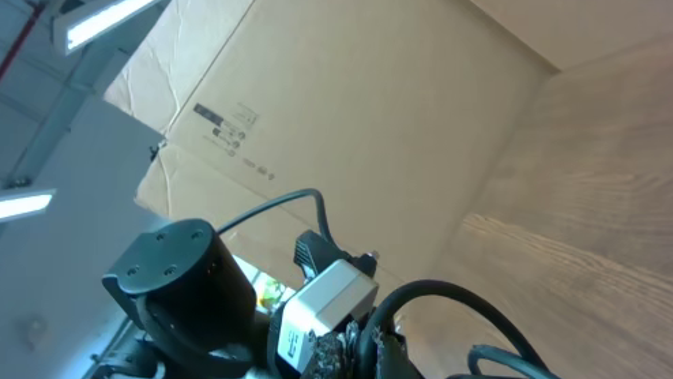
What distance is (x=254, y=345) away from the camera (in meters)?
0.270

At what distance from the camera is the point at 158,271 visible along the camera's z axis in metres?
0.241

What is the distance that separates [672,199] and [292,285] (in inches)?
30.24

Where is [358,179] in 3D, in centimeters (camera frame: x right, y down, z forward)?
(5.5, -2.4, 104.3)

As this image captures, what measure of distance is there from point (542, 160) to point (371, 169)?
0.383 meters

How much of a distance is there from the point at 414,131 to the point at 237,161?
417mm

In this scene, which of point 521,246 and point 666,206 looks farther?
point 521,246

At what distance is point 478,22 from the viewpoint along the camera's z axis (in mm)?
1042

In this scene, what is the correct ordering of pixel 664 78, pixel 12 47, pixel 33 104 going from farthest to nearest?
pixel 33 104, pixel 12 47, pixel 664 78

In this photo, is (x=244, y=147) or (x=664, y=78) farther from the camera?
(x=244, y=147)

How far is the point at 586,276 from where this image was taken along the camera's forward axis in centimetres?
54.9

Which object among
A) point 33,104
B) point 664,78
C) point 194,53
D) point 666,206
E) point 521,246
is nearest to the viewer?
point 666,206

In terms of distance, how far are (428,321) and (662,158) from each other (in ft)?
1.761

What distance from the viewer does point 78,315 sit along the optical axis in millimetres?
3695

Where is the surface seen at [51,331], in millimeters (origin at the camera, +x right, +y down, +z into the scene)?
(-2262, 1136, 3686)

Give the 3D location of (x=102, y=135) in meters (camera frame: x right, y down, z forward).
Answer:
(-1.846, -0.427, 3.664)

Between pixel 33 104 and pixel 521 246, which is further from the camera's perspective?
pixel 33 104

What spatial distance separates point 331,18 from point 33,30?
2.928m

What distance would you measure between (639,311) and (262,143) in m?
0.799

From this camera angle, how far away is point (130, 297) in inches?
9.65

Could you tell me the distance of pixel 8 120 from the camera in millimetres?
3264

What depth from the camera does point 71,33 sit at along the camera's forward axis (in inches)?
110.08

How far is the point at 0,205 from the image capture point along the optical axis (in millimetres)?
3205
